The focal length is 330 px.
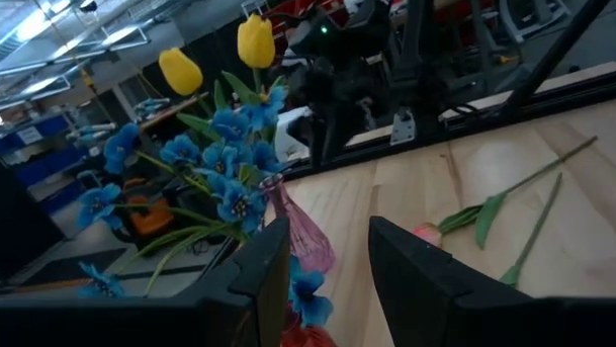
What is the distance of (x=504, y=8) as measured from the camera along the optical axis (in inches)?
94.37

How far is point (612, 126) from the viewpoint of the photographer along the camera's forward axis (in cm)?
48.1

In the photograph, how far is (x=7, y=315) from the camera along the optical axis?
0.112ft

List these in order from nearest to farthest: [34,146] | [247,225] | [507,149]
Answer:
1. [247,225]
2. [507,149]
3. [34,146]

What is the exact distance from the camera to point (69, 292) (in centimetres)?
283.2

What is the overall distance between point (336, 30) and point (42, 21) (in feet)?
17.630

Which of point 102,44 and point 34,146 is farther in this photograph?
point 102,44

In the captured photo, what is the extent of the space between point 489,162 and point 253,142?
0.441 metres

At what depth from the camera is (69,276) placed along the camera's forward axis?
10.351ft

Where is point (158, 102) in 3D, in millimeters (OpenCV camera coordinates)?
(-1736, -820, 3778)

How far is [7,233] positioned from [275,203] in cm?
460.1

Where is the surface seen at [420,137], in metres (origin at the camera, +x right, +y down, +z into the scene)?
(0.230, -0.075, 0.674)

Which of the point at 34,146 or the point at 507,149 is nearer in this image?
the point at 507,149

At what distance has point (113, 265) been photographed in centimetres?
297.3

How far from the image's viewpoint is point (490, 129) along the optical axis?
2.050ft

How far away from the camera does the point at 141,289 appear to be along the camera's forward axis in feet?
7.767

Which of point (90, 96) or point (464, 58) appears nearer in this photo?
point (464, 58)

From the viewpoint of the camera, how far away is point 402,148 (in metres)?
0.691

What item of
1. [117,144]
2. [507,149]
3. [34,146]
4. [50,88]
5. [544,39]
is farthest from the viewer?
[50,88]

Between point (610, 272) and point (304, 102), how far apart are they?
391 mm

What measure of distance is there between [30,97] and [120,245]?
2881 mm

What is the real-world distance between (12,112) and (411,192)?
18.738ft

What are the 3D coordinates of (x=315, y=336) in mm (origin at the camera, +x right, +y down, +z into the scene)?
(6, 132, 264)
